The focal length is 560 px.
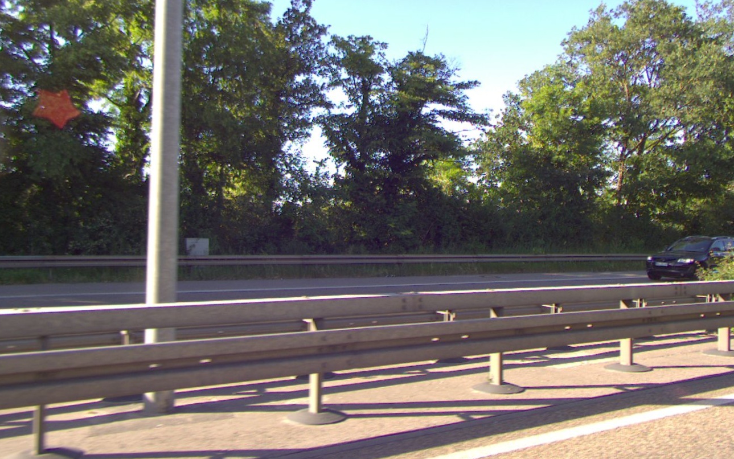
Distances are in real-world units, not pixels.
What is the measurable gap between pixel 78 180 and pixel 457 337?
1681 cm

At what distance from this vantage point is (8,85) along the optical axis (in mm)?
19100

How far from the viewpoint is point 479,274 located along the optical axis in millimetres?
20704

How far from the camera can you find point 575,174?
98.5 feet

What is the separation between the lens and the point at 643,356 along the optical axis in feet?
23.2

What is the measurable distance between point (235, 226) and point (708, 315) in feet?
69.1

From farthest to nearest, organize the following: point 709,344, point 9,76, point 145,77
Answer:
point 9,76 → point 709,344 → point 145,77

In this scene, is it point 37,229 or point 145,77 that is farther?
point 37,229

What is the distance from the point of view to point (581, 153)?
36465 mm

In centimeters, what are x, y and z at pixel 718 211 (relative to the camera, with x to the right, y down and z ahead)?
(2384, -118, 3931)

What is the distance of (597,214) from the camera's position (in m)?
33.3

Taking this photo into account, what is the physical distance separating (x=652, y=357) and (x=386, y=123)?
20573mm

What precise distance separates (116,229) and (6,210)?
3.36 meters

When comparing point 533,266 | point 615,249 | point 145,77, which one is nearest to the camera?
point 145,77

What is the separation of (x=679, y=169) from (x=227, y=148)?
1167 inches

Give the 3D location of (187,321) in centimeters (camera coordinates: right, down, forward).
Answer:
(-128, 63, 394)

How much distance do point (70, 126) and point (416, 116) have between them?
14.8m

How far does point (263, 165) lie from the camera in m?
25.1

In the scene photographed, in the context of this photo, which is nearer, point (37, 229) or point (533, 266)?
point (37, 229)

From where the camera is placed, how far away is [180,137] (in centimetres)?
2051

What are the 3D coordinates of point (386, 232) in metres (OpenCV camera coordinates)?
(0.86, 0.11, 25.37)

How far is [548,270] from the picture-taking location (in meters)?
22.9

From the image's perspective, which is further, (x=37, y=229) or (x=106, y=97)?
(x=106, y=97)
